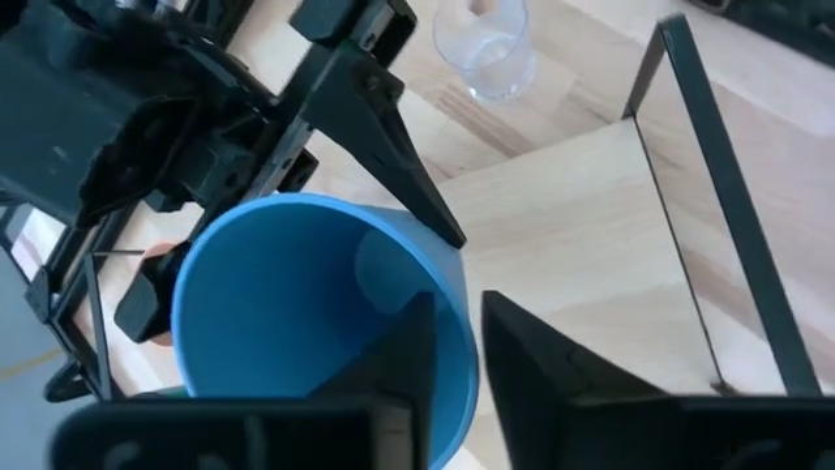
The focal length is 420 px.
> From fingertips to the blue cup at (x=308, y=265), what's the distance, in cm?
6.6 centimeters in a straight line.
